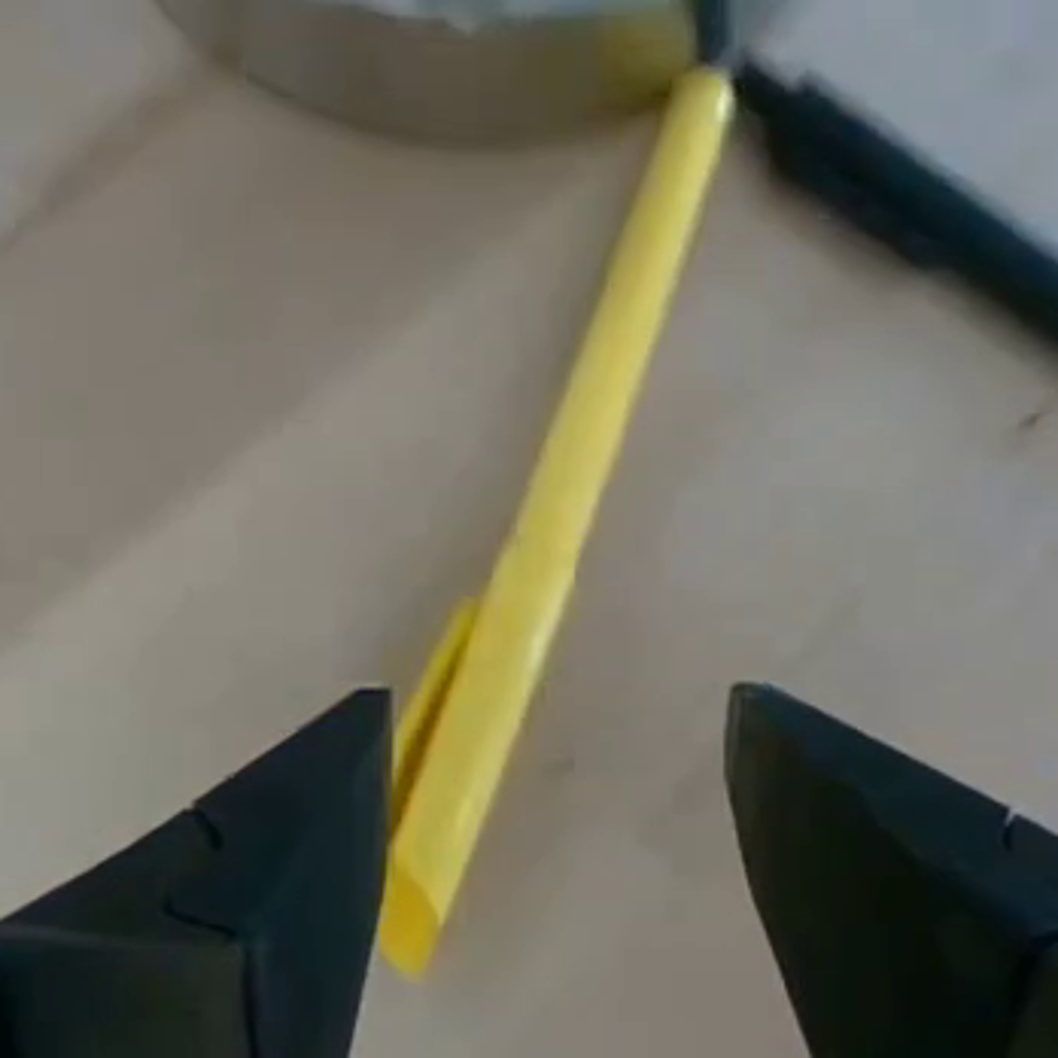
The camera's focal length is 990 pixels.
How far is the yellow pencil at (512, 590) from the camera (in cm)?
14.7
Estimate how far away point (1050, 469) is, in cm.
15.2
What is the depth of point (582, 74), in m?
0.14
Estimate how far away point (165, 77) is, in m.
0.15
